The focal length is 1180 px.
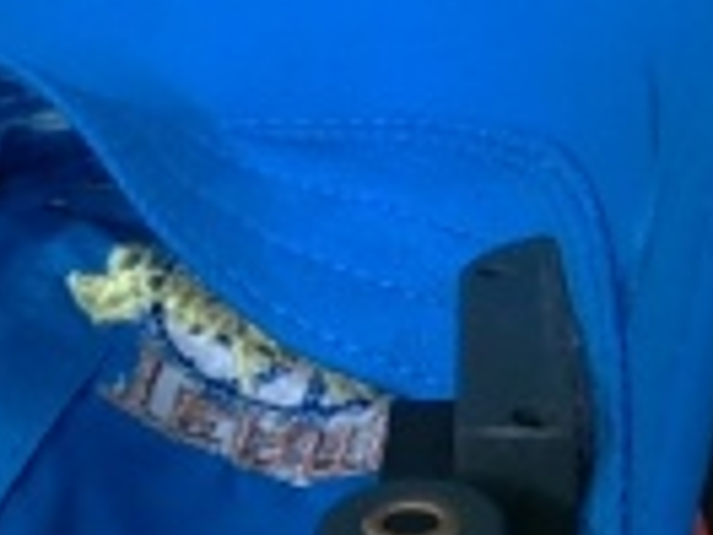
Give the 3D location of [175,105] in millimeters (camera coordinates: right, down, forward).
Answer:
(-23, -21, 161)

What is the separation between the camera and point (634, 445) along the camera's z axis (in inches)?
3.15

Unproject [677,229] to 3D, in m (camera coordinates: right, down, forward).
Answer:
(0.025, -0.003, 0.089)

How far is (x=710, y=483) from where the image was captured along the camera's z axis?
0.255 feet

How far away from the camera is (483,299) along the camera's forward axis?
96 millimetres

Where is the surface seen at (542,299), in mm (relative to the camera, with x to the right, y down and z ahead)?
(15, 3, 95)

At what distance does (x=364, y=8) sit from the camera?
15.6cm

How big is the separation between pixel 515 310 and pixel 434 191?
3.7 centimetres

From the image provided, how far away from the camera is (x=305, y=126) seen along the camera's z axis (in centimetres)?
15.0

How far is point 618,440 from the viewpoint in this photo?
8.1 cm

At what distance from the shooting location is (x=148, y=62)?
167 mm

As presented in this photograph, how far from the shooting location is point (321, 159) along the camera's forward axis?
146mm

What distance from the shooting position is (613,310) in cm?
9.2
